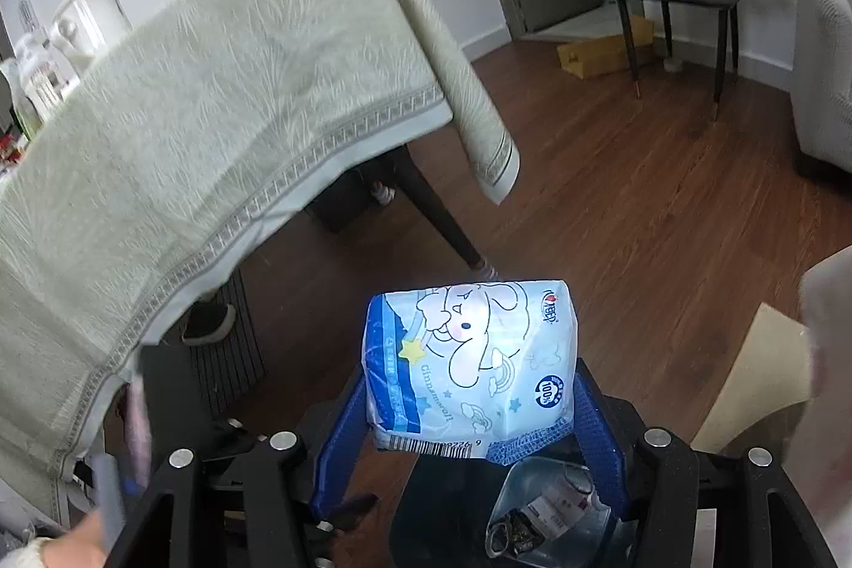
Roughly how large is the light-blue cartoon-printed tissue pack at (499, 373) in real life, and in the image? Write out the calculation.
Physical span ≈ 6.4 cm
Edge pixels: (366, 379), (574, 370)
Span in the image = √((574 - 366)² + (379 - 370)²) = 208 px
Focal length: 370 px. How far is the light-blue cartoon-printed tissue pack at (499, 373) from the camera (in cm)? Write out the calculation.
Distance = focal length × physical span / span in the image = 370 × 6.4 / 208 = 11.4 cm
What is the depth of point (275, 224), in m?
0.367
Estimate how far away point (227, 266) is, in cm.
33.9
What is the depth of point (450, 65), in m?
0.383
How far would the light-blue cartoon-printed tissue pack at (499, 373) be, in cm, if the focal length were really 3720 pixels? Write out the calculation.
Distance = focal length × physical span / span in the image = 3720 × 6.4 / 208 = 114.5 cm
